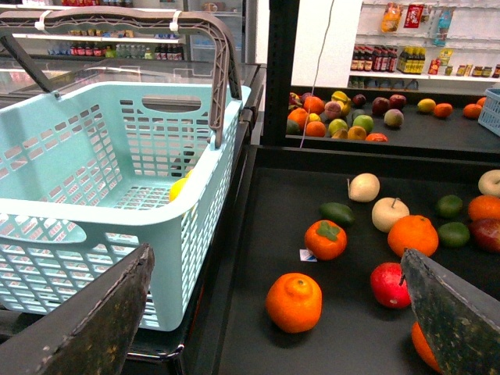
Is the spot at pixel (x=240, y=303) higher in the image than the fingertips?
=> no
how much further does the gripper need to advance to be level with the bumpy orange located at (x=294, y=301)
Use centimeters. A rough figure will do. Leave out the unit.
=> 25
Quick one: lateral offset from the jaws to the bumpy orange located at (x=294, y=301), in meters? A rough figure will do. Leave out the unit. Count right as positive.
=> +0.06
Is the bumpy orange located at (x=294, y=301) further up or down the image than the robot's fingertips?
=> down
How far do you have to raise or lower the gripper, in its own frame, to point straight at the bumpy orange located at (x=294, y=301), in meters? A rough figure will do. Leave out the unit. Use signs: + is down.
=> +0.32
